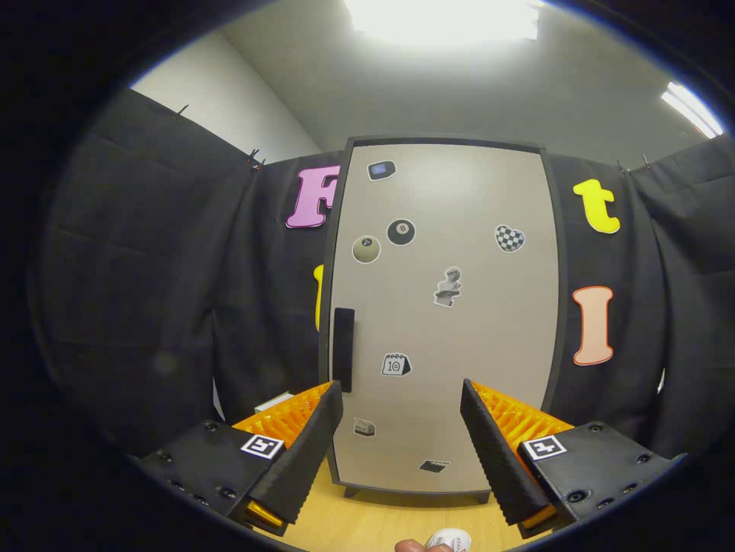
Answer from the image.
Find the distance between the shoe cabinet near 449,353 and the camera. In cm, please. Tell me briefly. Close to 33.2 cm.
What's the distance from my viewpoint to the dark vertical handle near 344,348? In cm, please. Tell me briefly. Maybe 35.6 cm.
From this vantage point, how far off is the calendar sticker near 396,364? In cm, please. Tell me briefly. Approximately 35.0 cm.
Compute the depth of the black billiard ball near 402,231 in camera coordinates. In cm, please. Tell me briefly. Estimated at 37.8 cm.
